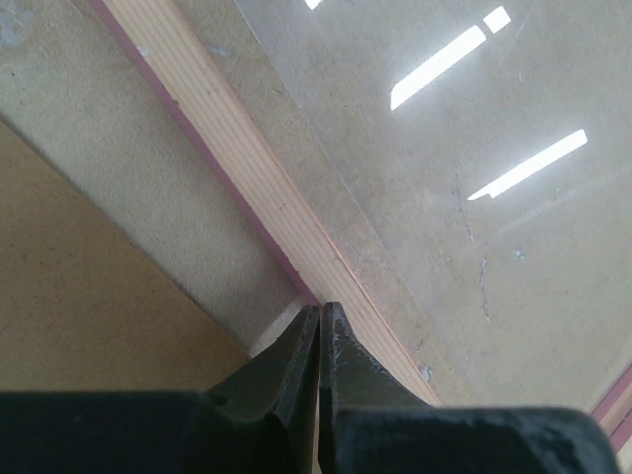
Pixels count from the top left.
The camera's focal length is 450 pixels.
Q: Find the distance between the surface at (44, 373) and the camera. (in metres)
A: about 0.136 m
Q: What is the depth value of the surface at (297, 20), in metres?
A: about 0.158 m
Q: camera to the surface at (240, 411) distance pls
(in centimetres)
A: about 6.8 cm
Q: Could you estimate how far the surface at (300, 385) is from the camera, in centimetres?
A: about 8.1 cm
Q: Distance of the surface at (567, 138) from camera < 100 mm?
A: no
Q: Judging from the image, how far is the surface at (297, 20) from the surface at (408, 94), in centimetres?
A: about 5.1 cm
